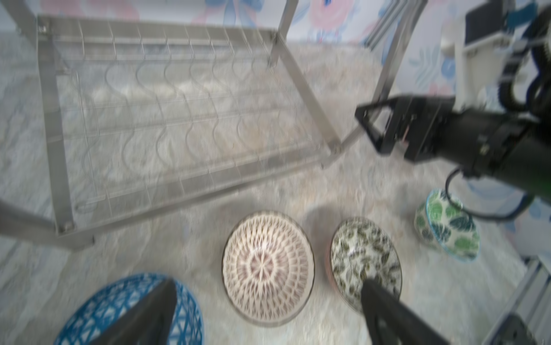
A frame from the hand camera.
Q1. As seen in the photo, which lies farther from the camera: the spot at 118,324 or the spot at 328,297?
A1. the spot at 328,297

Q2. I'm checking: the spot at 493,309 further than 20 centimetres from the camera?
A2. yes

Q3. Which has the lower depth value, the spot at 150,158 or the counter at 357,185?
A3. the spot at 150,158

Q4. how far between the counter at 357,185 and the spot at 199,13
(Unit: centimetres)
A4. ~47.6 centimetres

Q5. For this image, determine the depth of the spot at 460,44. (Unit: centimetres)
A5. ~19.4 centimetres

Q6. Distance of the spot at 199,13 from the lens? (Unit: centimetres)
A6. ~41.2 centimetres

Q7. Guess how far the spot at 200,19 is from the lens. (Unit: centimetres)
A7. ~42.2 centimetres

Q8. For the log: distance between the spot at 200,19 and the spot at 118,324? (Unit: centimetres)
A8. ~52.3 centimetres

